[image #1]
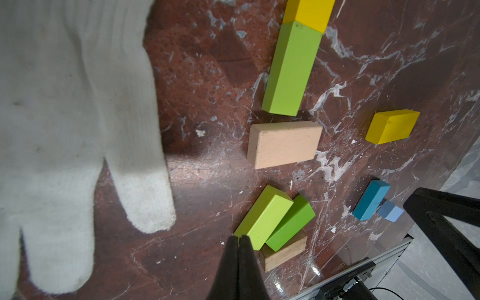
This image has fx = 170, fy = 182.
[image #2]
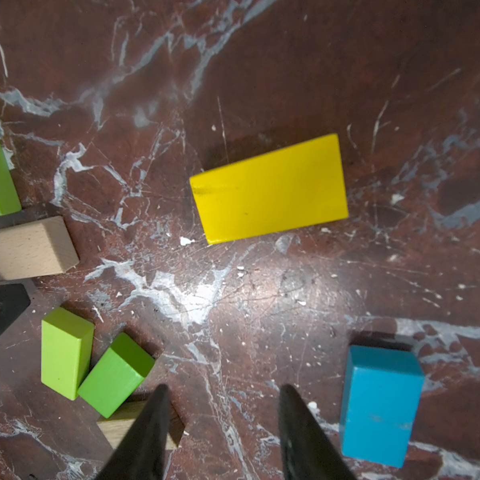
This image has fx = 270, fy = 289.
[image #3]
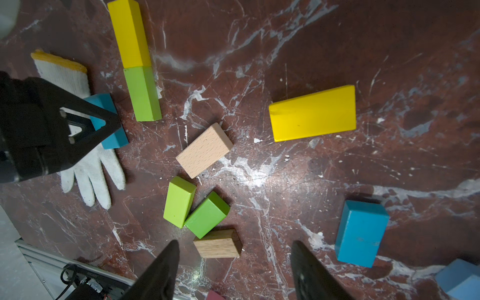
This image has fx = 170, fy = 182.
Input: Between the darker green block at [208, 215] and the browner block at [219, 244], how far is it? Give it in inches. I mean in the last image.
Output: Best guess: 1.7 inches.
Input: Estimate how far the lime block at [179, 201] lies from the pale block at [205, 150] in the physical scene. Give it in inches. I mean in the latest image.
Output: Roughly 3.1 inches in a straight line.
